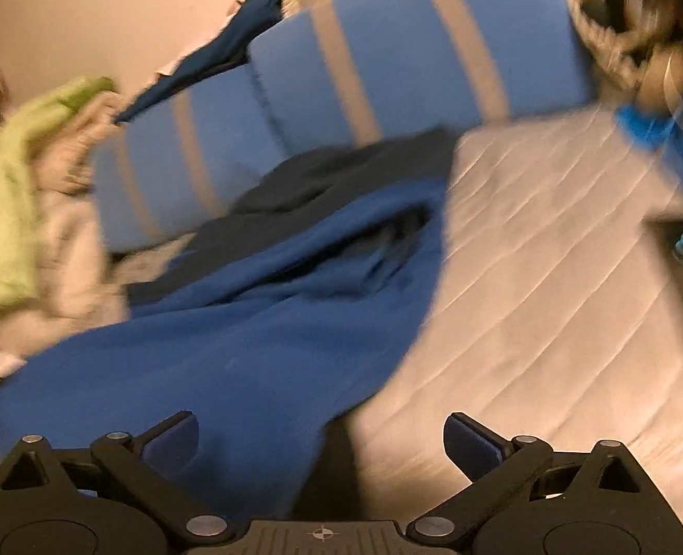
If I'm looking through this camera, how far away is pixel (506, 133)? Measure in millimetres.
about 494 millimetres
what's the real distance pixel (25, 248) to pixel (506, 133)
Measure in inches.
about 38.4 inches
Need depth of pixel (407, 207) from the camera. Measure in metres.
about 0.368 metres
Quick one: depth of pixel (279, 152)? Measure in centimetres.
about 72.8 centimetres
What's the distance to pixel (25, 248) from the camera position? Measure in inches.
about 26.3 inches
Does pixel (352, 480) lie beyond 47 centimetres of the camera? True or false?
false
